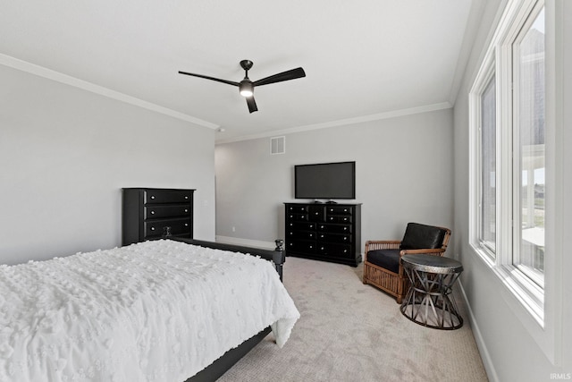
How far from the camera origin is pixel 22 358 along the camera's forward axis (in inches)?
36.1

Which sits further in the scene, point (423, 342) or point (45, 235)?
point (45, 235)

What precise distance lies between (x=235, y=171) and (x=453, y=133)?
452cm

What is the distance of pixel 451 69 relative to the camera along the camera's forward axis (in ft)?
9.80

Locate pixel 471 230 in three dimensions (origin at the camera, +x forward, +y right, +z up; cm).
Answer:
(268, 191, -41)

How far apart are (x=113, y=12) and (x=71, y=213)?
2.41 meters

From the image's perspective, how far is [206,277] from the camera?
1618mm

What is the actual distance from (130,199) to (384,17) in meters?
3.64

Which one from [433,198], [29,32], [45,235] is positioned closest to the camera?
[29,32]

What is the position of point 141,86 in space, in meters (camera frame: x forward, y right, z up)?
(3.45, -1.91, 1.39)

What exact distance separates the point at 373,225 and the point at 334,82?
265 cm

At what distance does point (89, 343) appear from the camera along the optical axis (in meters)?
1.04

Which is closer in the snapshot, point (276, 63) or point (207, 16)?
point (207, 16)

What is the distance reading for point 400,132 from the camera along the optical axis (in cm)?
447

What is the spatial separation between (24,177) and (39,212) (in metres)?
0.41

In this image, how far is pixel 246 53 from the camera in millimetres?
2613

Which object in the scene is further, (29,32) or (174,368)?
(29,32)

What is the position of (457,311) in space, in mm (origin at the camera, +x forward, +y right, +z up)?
(2637, 1737, -1224)

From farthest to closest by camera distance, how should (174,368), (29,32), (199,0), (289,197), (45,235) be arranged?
(289,197) → (45,235) → (29,32) → (199,0) → (174,368)

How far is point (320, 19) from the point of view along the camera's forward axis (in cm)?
212

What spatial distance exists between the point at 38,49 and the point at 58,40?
0.36 metres

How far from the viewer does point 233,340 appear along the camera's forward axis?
1.63 meters

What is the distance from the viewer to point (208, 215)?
5.12m
